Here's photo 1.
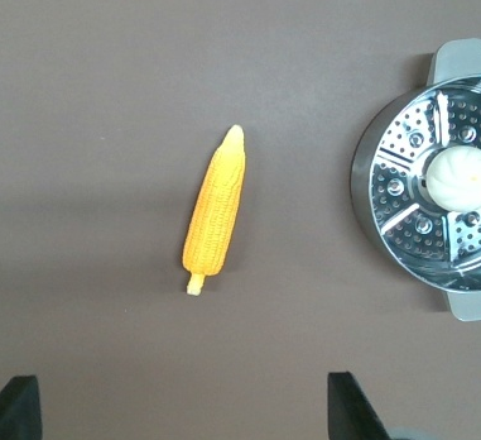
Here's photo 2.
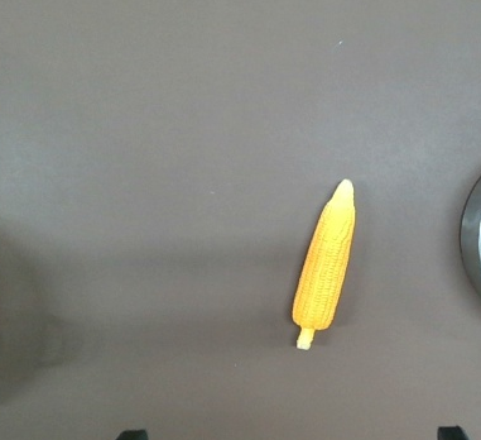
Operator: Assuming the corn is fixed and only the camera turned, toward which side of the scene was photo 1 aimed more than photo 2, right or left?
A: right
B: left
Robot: A
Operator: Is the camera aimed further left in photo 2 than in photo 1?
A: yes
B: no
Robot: A
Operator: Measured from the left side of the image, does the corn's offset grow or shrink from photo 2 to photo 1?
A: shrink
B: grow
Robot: A
